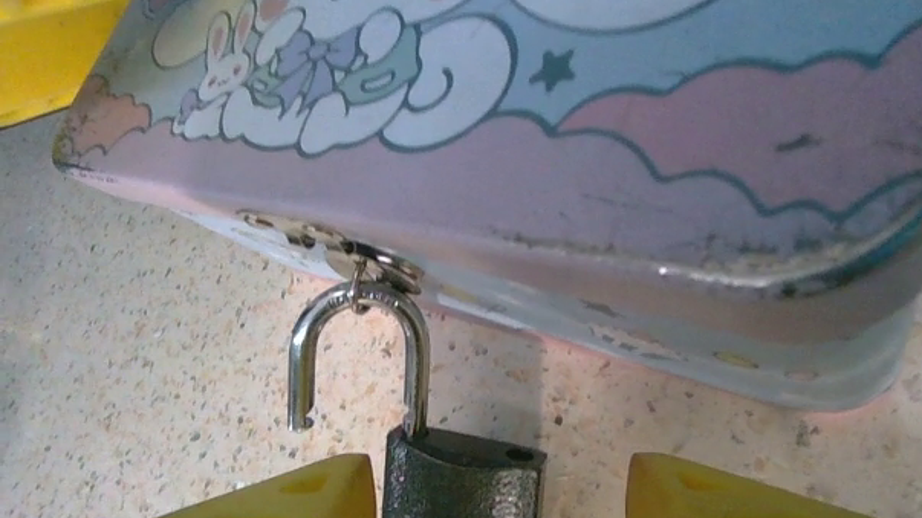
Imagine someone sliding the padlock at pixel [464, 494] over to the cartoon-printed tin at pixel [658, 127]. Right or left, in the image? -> right
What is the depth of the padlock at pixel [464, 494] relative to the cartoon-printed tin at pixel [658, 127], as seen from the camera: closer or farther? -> farther
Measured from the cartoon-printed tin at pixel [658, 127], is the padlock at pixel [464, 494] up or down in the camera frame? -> down
